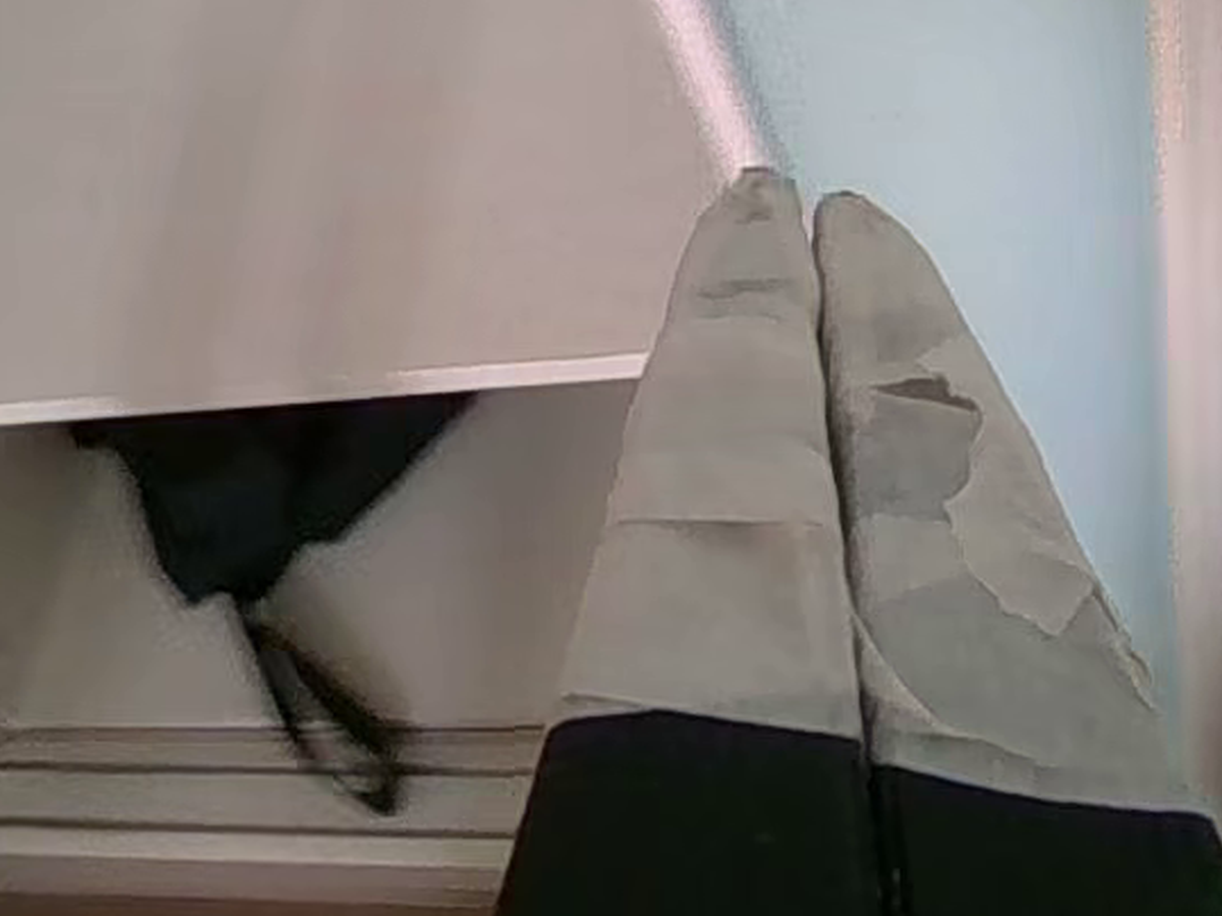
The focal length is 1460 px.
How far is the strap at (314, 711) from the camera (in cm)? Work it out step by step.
Real size ≈ 15.3 cm
Endpoints: (248, 649), (401, 794)
Size in pixels = √((401 − 248)² + (794 − 649)²) = 211 px
Depth = focal length × real size / size in pixels = 1460 × 15.3 / 211 = 105.9 cm
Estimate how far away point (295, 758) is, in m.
1.040
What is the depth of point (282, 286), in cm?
64.9
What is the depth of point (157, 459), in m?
1.085
